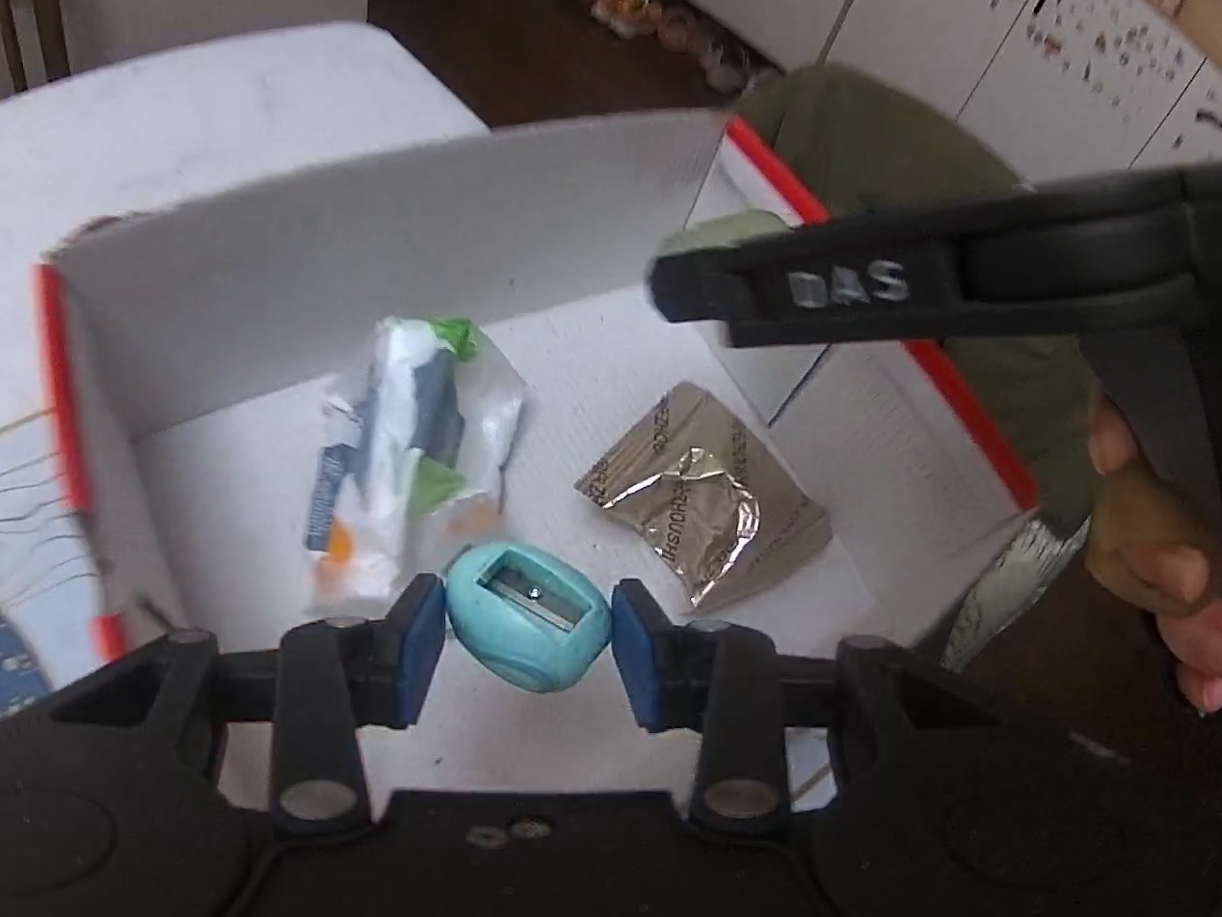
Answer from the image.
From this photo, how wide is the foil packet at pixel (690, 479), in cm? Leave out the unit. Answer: 5.9
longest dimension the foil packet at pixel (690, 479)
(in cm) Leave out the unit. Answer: 8.7
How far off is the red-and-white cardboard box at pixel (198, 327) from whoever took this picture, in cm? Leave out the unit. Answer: 23.9
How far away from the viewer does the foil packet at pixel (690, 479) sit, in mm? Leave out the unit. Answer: 263
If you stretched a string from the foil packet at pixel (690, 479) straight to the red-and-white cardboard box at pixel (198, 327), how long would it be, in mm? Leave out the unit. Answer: 189
